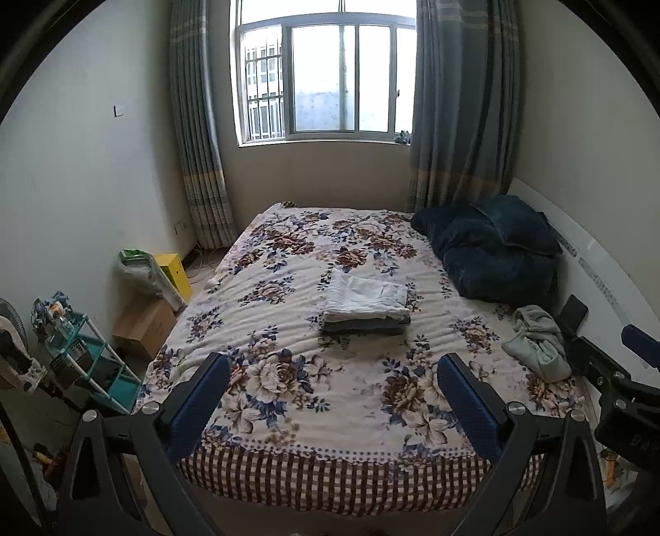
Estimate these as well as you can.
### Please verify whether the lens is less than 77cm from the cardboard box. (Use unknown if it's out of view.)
no

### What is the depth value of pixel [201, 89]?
I'd estimate 119.8cm.

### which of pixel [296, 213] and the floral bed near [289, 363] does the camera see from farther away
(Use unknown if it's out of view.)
I think pixel [296, 213].

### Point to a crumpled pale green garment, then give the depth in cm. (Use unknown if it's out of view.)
[538, 342], 70.0cm

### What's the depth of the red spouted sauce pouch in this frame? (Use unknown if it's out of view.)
unknown

